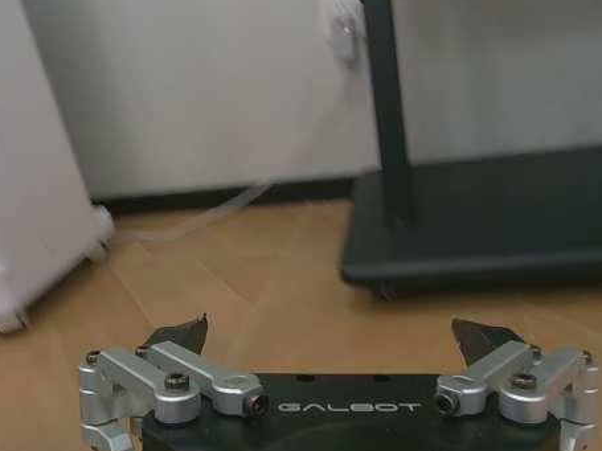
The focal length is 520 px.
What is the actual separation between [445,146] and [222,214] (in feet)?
1.716

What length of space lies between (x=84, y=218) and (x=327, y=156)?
1.701 feet

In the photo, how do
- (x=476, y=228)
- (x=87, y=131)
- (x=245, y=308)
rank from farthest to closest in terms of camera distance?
(x=87, y=131)
(x=245, y=308)
(x=476, y=228)

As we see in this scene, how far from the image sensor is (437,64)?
3.303 ft

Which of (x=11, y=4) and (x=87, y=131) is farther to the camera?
(x=87, y=131)

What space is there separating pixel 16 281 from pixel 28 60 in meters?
0.384

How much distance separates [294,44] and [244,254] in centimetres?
44.1

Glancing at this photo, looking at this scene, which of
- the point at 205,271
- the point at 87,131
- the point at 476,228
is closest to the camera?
the point at 476,228

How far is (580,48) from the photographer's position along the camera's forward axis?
3.086 ft

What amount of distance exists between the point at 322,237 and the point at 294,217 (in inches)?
5.22

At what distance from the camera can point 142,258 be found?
108.3 centimetres

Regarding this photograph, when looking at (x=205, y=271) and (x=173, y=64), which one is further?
(x=173, y=64)

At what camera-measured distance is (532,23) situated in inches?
36.99

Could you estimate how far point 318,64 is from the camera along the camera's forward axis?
1.057 m

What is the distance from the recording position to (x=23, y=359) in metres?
0.812

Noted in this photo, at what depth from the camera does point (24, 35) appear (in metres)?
0.885

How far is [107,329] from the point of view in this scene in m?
0.847

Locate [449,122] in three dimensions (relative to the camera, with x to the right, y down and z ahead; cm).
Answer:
(30.2, -21.1, 104.9)

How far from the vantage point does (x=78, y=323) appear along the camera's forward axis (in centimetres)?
88.1

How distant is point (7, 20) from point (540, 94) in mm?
972

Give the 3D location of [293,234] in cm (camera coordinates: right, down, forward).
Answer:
(-1.7, 1.9, 105.6)

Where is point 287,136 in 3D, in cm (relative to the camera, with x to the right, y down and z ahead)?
(-3.0, -19.6, 114.1)
